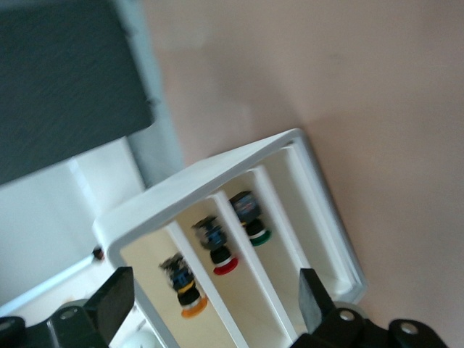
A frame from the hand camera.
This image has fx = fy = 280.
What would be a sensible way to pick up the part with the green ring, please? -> Gently, gripping its sides
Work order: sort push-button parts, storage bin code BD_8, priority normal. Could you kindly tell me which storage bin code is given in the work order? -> The storage bin code is BD_8.
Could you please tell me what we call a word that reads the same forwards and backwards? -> A palindrome
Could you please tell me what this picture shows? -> A white divided tray holds three small button-like parts with orange, red and green rings, seen between two black gripper fingers.
Give the fingertip-relative position of the orange-capped button at column 191, row 291, gripper frame. Round it. -> left 2 inches / down 4 inches / forward 7 inches
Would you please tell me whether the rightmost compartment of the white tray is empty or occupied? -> The rightmost compartment appears to be empty.
